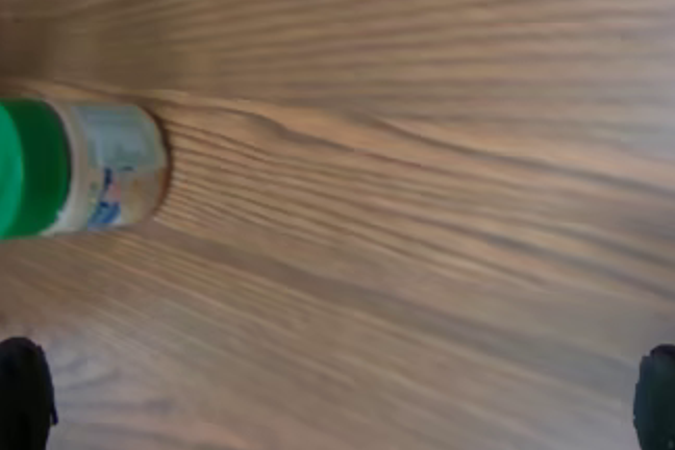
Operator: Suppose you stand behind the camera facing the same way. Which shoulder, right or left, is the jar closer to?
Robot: left
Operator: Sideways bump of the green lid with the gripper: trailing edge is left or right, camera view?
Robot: right
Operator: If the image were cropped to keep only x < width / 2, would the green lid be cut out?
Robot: no
